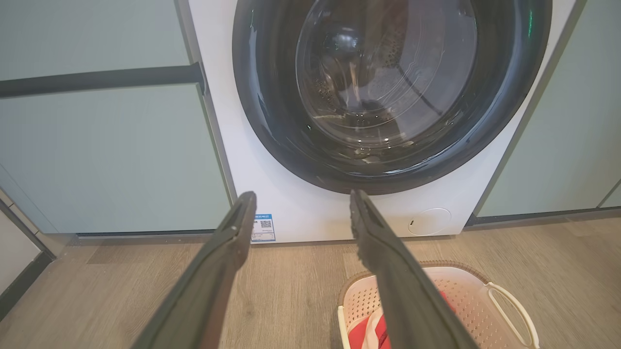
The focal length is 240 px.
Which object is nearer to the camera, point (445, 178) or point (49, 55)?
point (49, 55)

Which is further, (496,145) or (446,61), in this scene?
(496,145)

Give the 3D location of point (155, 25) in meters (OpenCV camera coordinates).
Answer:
(-0.235, -0.216, 0.351)

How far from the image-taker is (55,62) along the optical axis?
0.373 m

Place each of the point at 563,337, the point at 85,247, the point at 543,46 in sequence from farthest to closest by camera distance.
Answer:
1. the point at 85,247
2. the point at 563,337
3. the point at 543,46

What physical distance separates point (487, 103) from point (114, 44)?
62.5 cm

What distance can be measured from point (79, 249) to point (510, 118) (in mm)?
1167

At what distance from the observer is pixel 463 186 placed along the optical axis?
1.848ft

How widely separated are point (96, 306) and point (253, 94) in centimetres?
67.3

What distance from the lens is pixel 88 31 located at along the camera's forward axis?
0.350m

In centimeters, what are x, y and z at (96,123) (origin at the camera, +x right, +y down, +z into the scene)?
(-41.0, -8.5, 44.3)

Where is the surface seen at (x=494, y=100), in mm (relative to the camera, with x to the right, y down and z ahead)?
(317, -117, 399)

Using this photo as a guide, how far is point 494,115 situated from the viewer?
412 mm

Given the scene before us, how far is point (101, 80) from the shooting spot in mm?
396

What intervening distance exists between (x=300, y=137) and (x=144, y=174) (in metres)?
0.361

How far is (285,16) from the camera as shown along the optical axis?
1.085 ft

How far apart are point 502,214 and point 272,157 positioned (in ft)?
2.175

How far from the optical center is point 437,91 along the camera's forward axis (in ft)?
1.421

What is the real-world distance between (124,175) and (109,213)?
153mm

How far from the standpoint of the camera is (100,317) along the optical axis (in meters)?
0.549

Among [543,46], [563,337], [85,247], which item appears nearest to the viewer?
[543,46]

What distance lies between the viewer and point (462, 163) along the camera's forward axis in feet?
1.527

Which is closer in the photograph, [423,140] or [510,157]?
[423,140]
